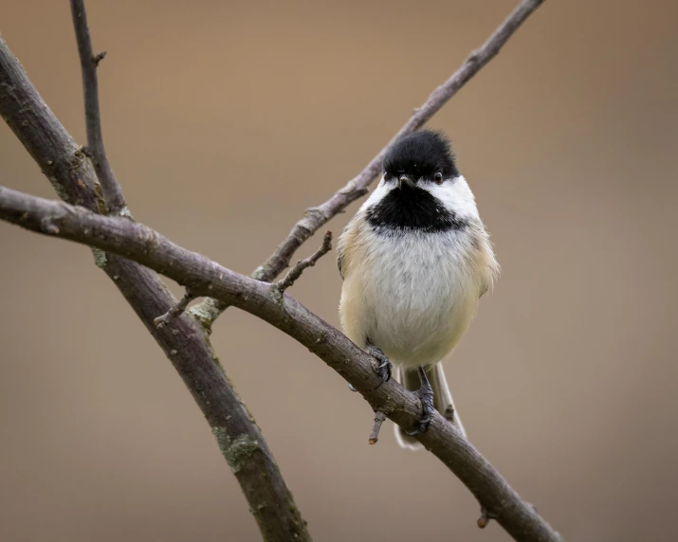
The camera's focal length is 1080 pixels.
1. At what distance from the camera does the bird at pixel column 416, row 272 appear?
40.5 centimetres
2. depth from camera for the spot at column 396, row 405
36.6 centimetres
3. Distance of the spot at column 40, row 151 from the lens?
33.9 centimetres
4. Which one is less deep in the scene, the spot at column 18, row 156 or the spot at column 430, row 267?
the spot at column 430, row 267
